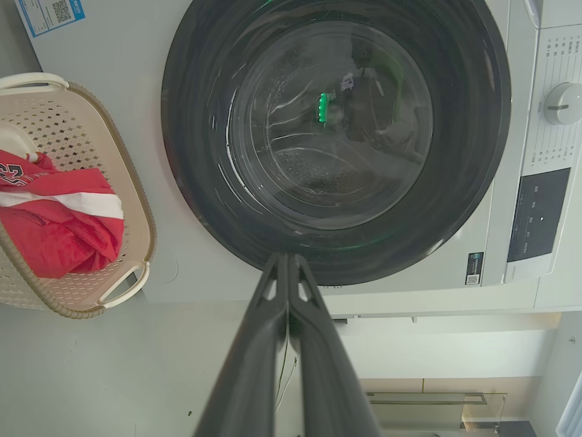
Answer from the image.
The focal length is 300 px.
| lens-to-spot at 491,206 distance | 443 mm |
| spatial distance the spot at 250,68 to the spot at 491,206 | 409 mm |
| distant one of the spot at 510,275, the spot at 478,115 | the spot at 510,275 |
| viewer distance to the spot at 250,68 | 424 mm |
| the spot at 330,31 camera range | 413 mm |
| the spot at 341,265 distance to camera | 487 mm |
